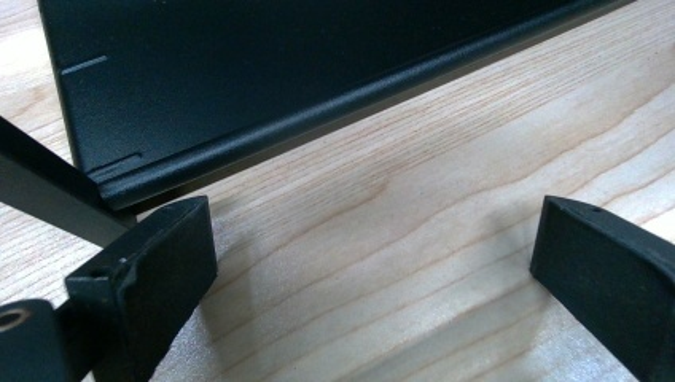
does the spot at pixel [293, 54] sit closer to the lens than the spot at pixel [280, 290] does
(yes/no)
no
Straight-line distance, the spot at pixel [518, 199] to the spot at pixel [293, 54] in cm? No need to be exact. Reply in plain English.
The segment joining the spot at pixel [518, 199] and the spot at pixel [293, 54] has a length of 10 centimeters.
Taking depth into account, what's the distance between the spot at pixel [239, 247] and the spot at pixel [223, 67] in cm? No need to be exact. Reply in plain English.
The Euclidean distance from the spot at pixel [239, 247] to the spot at pixel [223, 67] measures 7 centimeters.
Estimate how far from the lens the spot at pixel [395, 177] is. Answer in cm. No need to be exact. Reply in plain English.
Seen from the camera, the spot at pixel [395, 177] lies at a depth of 13 centimeters.
